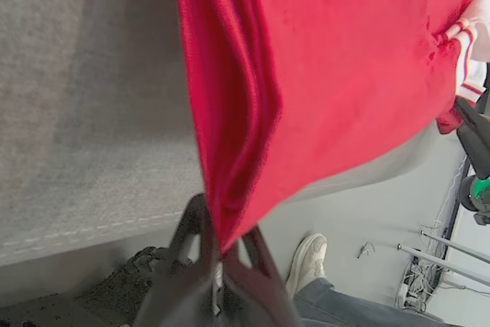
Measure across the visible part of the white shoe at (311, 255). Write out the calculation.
Physical span ~ 15.3 cm
Edge pixels: (303, 287), (318, 233)
Span in the image = sqrt((318 - 303)**2 + (287 - 233)**2) = 56 px
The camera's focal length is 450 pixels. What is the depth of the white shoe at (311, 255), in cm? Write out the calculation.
Depth = focal length * physical span / span in the image = 450 * 15.3 / 56 = 122.9 cm
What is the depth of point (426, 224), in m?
2.84
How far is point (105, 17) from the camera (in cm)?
10.1
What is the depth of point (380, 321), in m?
0.95
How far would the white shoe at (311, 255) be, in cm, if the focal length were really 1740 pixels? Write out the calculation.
Depth = focal length * physical span / span in the image = 1740 * 15.3 / 56 = 475.4 cm
